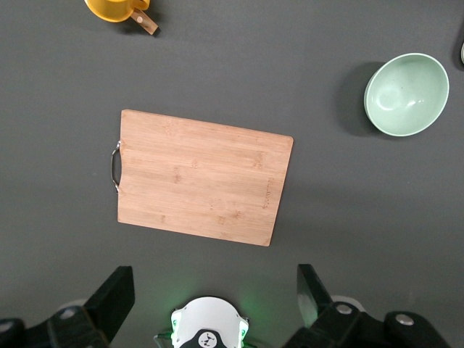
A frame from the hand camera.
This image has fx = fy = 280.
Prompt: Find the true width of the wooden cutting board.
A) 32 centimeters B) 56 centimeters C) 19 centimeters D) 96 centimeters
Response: A

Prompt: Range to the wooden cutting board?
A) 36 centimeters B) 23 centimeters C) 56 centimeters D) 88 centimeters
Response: C

